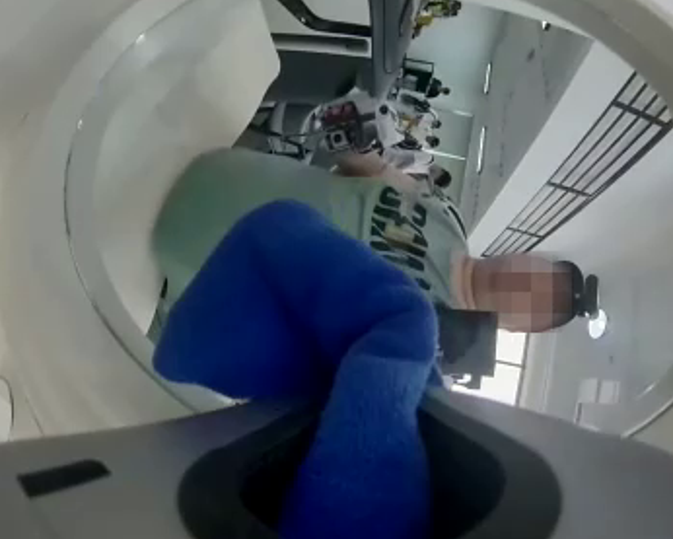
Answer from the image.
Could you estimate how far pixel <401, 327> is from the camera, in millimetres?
98 millimetres
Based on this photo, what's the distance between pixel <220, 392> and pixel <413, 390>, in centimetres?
7.3 centimetres
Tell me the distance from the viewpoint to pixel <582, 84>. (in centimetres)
171.7 centimetres
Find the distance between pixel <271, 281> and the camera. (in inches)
4.4 inches
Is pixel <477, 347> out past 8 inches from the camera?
yes
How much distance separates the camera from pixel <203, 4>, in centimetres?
25.2 centimetres
